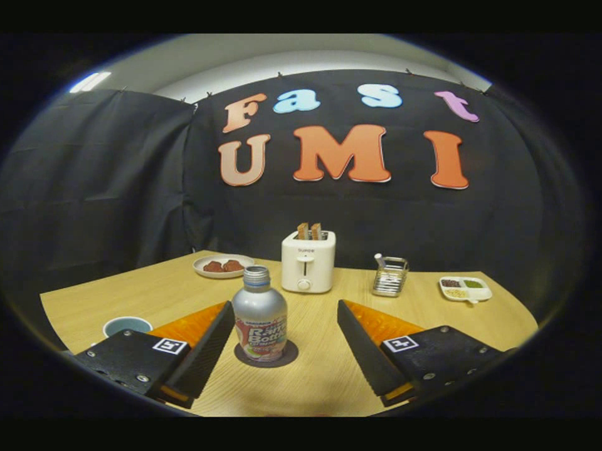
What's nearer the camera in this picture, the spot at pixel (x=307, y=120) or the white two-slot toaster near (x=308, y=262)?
white two-slot toaster near (x=308, y=262)
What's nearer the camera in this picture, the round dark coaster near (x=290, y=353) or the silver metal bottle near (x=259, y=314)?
silver metal bottle
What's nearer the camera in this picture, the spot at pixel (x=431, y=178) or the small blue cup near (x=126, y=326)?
small blue cup near (x=126, y=326)
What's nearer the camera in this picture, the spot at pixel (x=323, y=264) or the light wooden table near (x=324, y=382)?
light wooden table near (x=324, y=382)
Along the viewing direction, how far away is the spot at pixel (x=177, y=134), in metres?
0.856
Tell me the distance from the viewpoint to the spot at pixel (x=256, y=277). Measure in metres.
0.216
